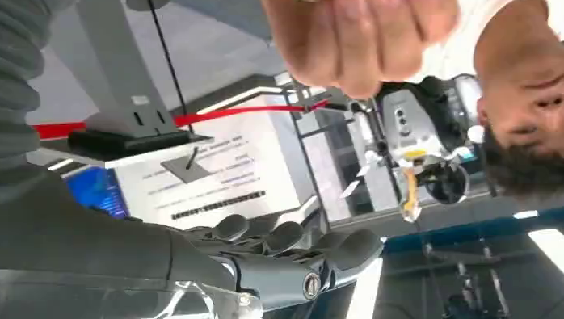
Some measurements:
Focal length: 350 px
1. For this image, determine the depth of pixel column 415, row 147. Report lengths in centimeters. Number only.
169.0
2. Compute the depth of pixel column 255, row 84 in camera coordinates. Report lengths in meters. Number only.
5.557
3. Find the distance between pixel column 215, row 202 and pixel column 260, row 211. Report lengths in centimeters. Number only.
82.8
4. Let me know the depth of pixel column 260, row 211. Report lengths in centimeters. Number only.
575.7
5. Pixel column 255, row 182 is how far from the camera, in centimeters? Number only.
570.3
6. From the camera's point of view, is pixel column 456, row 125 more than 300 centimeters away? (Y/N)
N.
